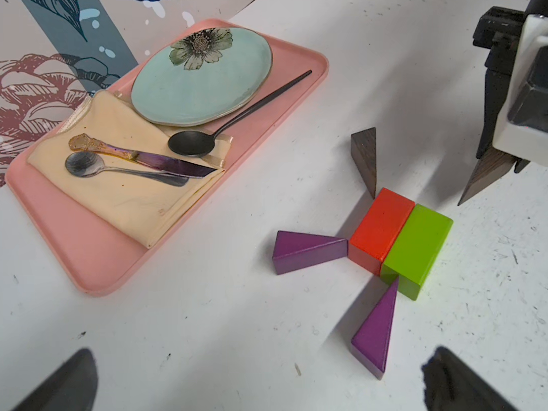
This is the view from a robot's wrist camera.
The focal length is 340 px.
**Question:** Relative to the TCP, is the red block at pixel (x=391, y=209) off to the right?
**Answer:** Yes.

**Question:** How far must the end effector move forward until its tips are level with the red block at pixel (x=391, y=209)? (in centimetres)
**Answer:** 18 cm.

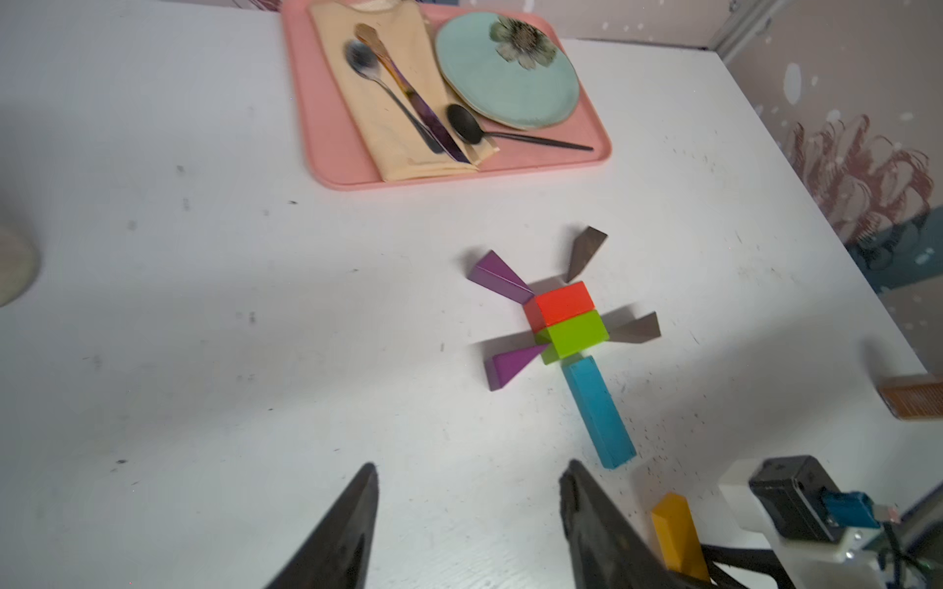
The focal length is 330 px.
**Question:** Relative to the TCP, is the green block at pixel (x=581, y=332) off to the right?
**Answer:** Yes.

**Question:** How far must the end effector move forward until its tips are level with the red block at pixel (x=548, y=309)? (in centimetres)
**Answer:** 21 cm.

